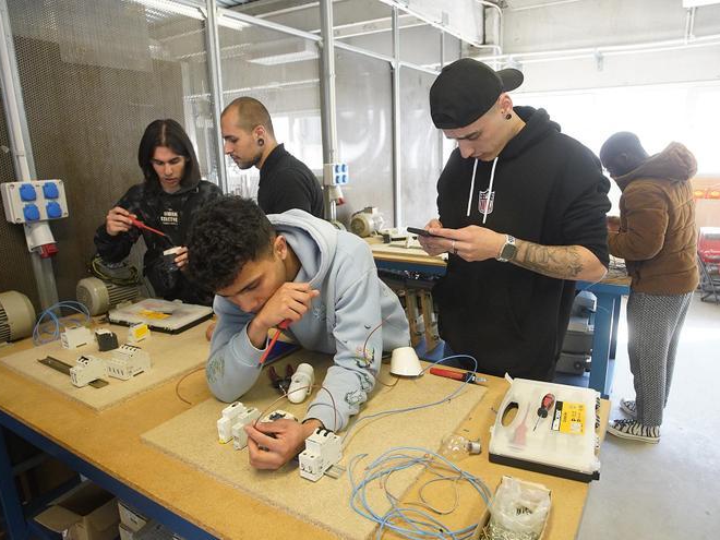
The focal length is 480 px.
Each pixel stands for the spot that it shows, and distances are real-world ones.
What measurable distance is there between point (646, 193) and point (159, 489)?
6.93ft

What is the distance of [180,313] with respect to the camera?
6.16 ft

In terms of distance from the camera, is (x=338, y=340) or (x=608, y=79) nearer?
(x=338, y=340)

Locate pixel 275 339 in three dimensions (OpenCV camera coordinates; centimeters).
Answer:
(-19, 16, 112)

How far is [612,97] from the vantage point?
17.6 feet

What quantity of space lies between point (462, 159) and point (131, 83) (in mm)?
1602

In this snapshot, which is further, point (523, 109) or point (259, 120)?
point (259, 120)

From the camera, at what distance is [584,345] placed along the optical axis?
2.83 metres

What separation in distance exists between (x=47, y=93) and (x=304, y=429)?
5.83ft

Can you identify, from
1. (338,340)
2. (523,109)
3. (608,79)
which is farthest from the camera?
(608,79)

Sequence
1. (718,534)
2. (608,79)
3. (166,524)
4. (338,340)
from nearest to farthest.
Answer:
(166,524)
(338,340)
(718,534)
(608,79)

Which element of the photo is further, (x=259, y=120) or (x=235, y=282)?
(x=259, y=120)

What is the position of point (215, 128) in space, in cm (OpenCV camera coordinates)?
(-76, -75, 258)

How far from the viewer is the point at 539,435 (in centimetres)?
97

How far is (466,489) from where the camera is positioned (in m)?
0.88

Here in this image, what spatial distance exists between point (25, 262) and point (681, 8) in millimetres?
5658

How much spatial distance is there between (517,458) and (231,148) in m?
1.64

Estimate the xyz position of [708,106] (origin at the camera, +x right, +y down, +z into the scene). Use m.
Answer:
(3.62, -1.70, 4.87)

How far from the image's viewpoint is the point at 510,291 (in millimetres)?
1334

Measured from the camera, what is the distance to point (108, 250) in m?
2.02

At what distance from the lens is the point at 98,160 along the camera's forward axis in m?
2.13

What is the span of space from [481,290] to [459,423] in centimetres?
43

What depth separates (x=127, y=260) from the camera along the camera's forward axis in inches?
88.5
